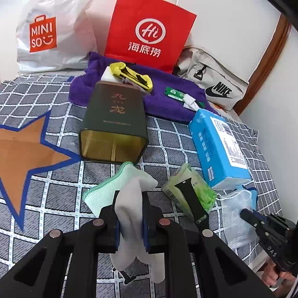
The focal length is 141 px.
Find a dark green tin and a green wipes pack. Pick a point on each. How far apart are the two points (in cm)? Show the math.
Dark green tin: at (114, 122), depth ~ 15.4 cm
Green wipes pack: at (199, 193), depth ~ 18.2 cm
Offset across the image ~ 14.8 cm
Depth offset = 18.2 - 15.4 = 2.8 cm
Distance = sqrt(offset across the image**2 + depth offset**2) = sqrt(14.8**2 + 2.8**2) = 15.1 cm
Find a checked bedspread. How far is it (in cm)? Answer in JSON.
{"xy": [58, 183], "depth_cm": 15.9}
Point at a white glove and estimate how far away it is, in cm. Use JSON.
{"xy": [133, 183], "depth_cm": 9.9}
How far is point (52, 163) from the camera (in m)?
0.170
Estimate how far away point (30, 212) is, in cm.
12.8
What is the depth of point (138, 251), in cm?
9.0
